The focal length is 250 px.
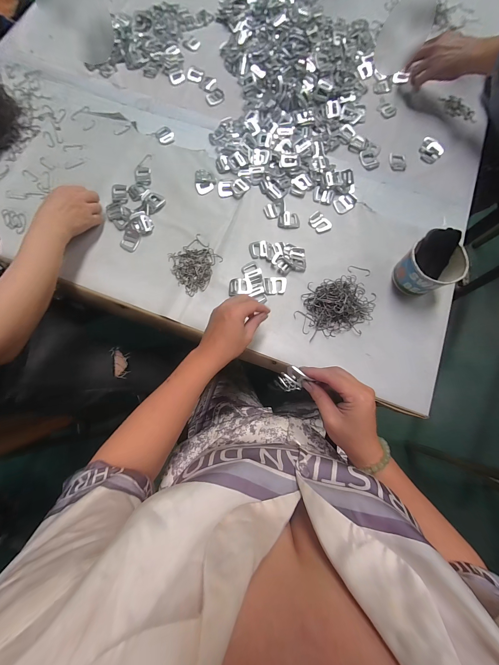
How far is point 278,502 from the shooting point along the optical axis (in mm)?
222

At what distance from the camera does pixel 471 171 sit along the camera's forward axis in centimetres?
54.3

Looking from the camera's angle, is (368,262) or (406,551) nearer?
(406,551)

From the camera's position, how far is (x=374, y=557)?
190mm

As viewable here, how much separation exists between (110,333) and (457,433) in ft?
5.792

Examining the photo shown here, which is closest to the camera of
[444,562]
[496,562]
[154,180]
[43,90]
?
[444,562]

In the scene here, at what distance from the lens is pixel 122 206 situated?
513 millimetres

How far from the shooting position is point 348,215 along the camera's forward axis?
52.2cm

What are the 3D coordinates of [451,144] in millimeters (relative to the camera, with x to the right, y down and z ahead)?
(461, -430, 562)

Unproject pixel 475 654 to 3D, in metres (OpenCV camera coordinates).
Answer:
(0.140, 0.200, 0.153)

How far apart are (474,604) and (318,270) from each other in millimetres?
445

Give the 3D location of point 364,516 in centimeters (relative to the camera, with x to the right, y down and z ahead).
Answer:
(10.0, 16.0, 21.4)

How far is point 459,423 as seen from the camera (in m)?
1.367

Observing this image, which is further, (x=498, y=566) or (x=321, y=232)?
(x=498, y=566)

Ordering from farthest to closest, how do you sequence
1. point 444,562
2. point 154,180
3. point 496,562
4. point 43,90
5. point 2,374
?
point 496,562 → point 43,90 → point 154,180 → point 2,374 → point 444,562

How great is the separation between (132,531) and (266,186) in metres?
0.590

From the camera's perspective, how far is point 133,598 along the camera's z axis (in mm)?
143

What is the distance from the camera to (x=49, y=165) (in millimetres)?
548

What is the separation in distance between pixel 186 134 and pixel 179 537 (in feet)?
2.375

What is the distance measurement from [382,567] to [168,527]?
162 millimetres

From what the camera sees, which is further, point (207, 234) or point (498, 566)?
point (498, 566)

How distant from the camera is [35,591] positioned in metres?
0.142

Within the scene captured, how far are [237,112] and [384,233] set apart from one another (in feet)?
1.451
